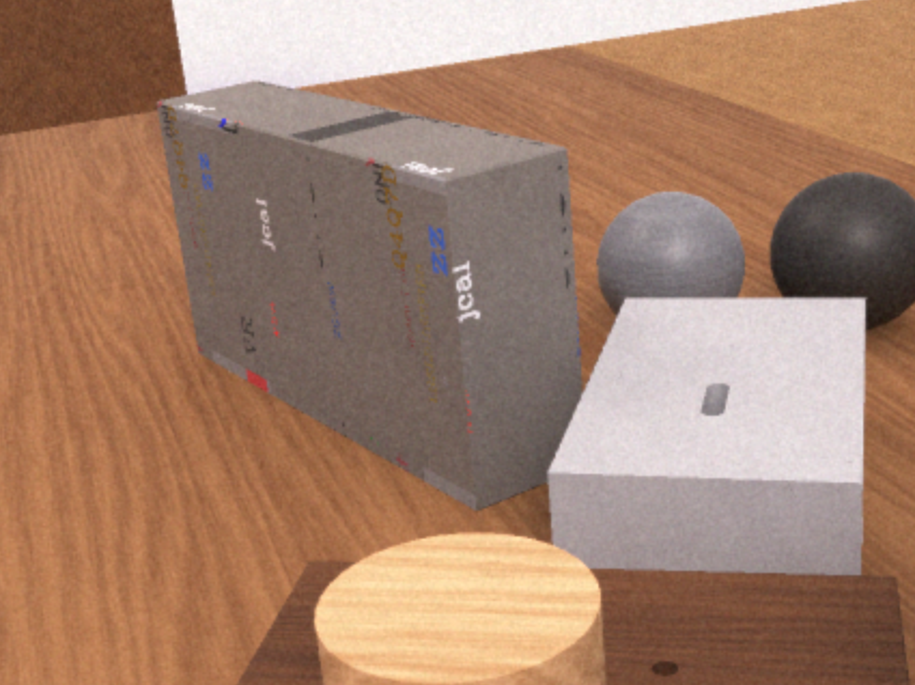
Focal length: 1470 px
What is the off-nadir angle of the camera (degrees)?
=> 69 deg
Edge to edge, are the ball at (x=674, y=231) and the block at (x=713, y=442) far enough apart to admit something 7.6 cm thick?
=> nope
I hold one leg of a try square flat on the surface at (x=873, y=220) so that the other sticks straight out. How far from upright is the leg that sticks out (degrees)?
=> 51 deg
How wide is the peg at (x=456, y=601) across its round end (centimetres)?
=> 5.0 cm
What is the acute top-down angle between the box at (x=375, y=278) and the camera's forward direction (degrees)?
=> 33 deg
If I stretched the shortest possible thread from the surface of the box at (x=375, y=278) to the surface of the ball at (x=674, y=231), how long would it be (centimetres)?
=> 6.9 cm
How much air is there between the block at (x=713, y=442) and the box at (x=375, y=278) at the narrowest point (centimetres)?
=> 0.7 cm
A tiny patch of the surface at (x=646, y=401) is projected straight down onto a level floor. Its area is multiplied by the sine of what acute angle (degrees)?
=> 90 deg
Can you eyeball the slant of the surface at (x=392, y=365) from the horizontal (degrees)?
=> 90 deg
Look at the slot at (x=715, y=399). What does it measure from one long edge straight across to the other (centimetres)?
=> 0.6 cm
